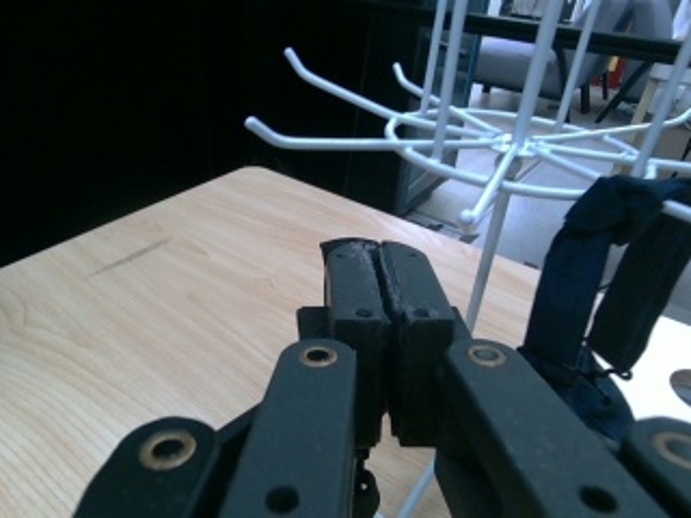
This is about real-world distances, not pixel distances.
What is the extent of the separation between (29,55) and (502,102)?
10.340 feet

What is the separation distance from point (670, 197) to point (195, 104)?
1354 millimetres

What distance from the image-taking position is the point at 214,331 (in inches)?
14.65

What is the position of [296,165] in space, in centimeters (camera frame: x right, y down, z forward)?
(-16.9, -32.6, 162.5)

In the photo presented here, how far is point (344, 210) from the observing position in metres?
0.55

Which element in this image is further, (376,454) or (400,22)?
(400,22)

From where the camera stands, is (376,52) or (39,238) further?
(376,52)

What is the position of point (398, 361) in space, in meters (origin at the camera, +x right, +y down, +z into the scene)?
(0.009, 0.017, 0.080)

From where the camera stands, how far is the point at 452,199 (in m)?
2.04

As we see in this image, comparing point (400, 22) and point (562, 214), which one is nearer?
point (400, 22)

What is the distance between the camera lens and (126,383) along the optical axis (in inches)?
12.75

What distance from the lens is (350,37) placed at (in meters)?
1.28

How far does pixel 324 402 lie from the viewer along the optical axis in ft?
0.20

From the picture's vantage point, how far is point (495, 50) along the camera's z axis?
2785 millimetres

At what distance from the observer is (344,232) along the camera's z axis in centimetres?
51.1

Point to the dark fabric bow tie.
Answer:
(614, 270)

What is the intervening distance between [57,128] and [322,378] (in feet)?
3.89

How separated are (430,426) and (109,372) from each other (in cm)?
31.4
